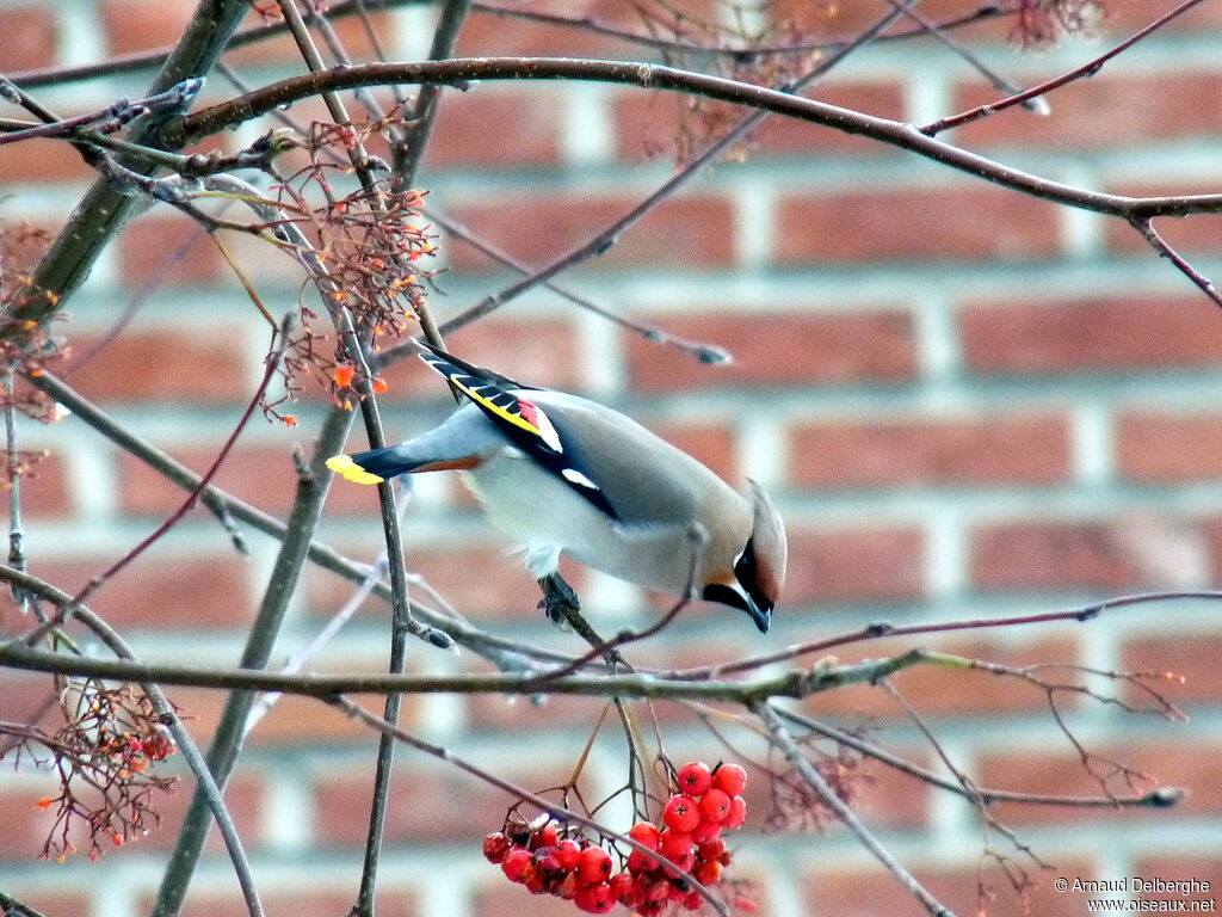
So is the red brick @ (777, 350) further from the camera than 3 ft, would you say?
Yes
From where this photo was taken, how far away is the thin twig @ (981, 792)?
3.1 ft
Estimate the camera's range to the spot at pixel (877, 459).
5.3 ft
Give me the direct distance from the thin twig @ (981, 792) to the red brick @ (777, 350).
2.2 ft
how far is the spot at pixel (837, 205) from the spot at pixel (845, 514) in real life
0.7 ft
